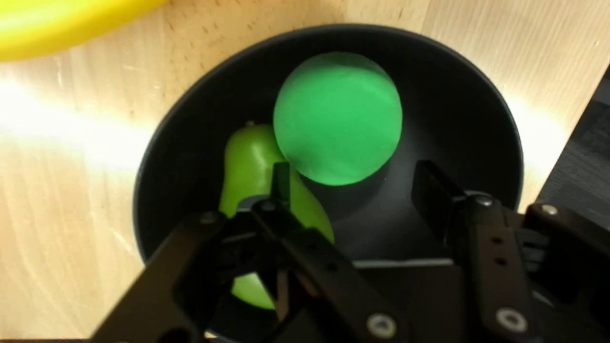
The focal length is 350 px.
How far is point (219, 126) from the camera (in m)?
0.172
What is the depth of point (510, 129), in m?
0.143
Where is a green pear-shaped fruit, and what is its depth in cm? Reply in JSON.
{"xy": [253, 154], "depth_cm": 16.8}
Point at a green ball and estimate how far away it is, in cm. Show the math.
Location: (337, 112)
Endpoints: (325, 53), (349, 183)
Apparent size = √((349 − 325)² + (183 − 53)²) = 132 px
Physical size ≈ 5.9 cm
Distance from the camera = focal length × physical size / apparent size = 350 × 5.9 / 132 = 15.6 cm
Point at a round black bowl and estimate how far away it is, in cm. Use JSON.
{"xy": [460, 134], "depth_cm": 17.3}
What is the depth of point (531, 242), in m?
0.112
